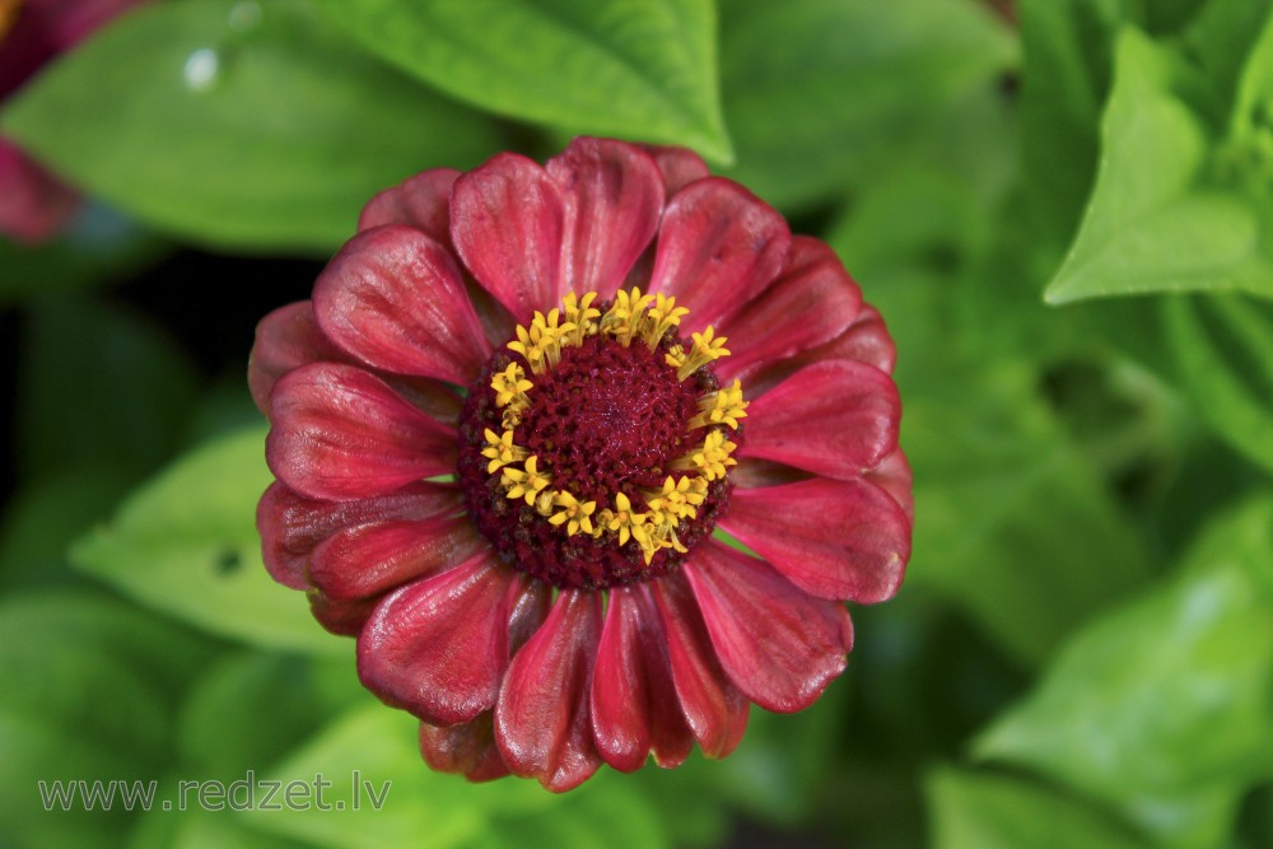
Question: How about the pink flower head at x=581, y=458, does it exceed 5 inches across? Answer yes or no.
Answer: No.

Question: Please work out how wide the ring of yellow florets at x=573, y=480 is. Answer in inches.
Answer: Roughly 0.9 inches.

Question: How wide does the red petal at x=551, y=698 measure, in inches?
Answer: Probably around 0.3 inches.

